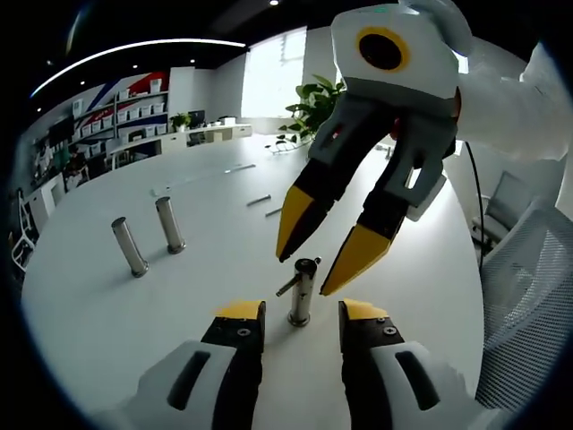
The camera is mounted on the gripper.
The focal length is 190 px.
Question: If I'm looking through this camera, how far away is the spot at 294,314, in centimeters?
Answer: 13.3 cm

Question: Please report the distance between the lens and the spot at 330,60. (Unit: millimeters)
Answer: 2036 mm

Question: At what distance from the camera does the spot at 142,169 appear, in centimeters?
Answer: 50.9 cm

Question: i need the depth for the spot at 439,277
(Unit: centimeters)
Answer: 18.5 cm

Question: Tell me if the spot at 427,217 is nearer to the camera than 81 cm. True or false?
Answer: True

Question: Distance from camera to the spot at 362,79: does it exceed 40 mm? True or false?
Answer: True

